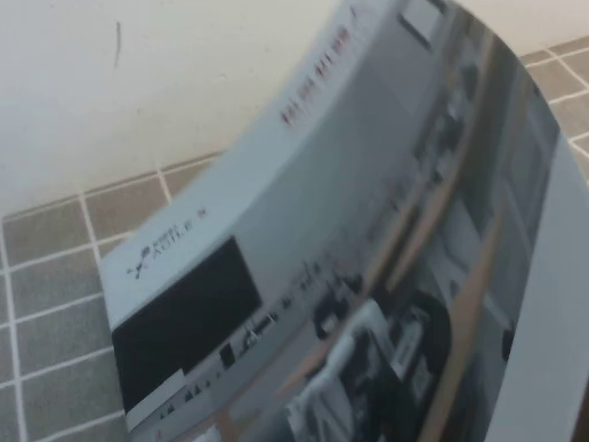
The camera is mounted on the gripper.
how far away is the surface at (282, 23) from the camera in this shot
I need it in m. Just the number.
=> 0.392
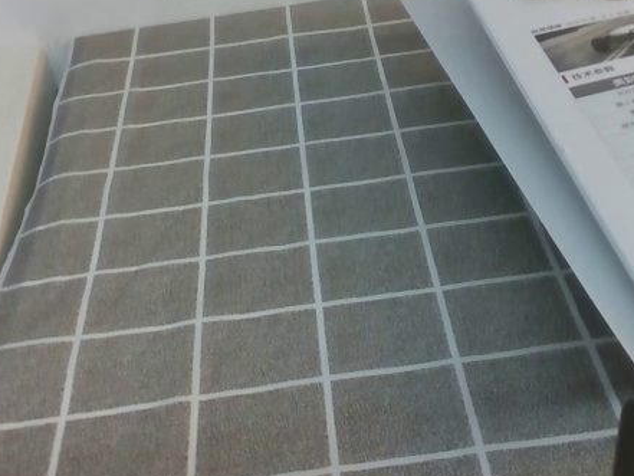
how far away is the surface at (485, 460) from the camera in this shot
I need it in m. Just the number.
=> 0.296
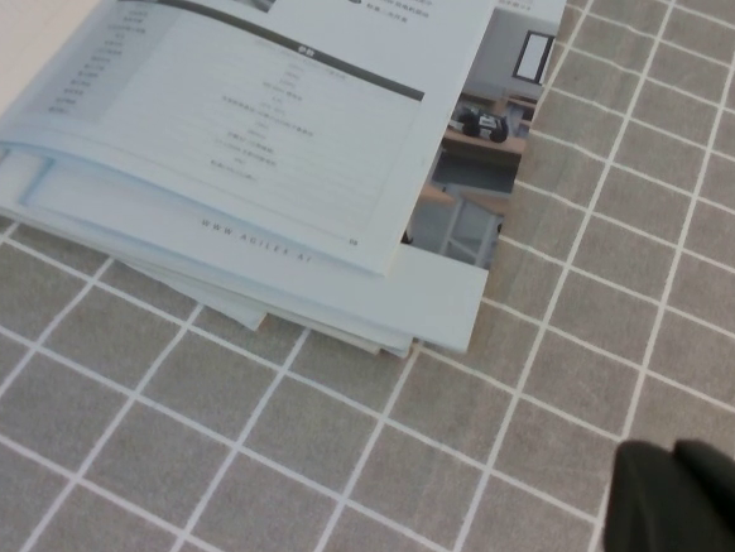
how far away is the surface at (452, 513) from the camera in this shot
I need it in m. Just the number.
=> 0.301
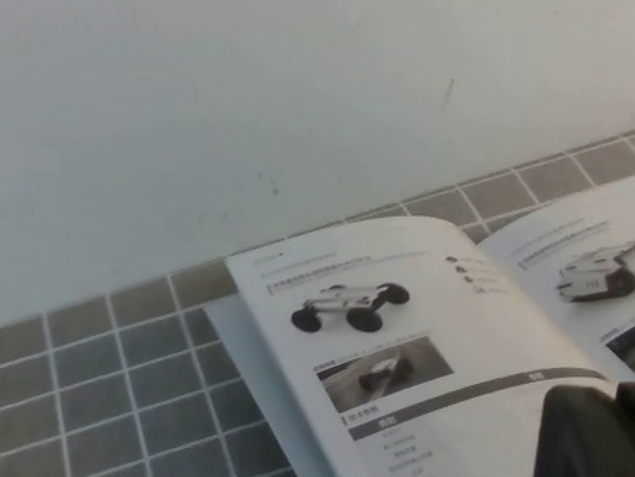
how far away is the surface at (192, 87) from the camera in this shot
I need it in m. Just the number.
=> 0.554
